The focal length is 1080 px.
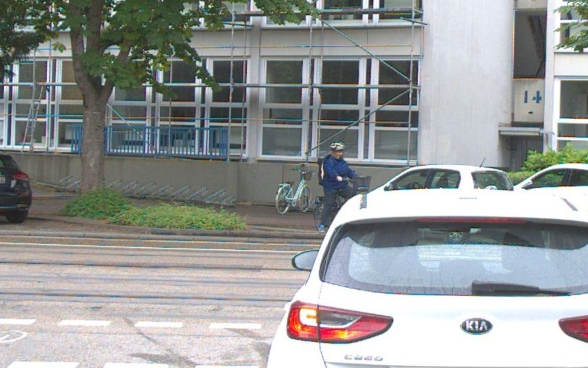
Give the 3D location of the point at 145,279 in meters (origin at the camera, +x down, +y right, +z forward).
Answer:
(1.10, -1.80, 13.38)

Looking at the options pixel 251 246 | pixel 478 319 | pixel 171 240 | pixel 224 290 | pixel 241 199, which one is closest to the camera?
pixel 478 319

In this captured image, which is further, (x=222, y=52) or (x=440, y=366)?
(x=222, y=52)

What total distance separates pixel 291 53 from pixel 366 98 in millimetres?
2710

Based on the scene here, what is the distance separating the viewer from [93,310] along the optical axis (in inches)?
438

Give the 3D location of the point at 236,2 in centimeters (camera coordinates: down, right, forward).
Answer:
(-442, -146, 2760)

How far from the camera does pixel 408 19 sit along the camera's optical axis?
30385mm

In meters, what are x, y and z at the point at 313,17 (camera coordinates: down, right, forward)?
(-4.47, 0.54, 30.46)

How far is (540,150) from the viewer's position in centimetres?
3636

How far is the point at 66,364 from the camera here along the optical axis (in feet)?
28.7

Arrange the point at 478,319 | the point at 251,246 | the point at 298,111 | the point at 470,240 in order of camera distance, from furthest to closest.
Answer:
the point at 298,111 → the point at 251,246 → the point at 470,240 → the point at 478,319

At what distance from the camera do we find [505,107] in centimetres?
3612

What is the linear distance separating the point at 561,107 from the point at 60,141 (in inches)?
652

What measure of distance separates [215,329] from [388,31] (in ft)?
69.6

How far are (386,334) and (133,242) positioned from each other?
15.0 metres

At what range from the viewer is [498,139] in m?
35.5

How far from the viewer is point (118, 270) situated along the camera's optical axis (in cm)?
1421

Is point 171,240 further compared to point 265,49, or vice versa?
point 265,49

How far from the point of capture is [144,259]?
1564 centimetres

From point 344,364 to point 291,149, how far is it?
2793cm

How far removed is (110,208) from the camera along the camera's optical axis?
75.9 feet

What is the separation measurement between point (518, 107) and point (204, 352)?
2896 centimetres

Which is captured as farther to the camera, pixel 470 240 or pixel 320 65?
pixel 320 65
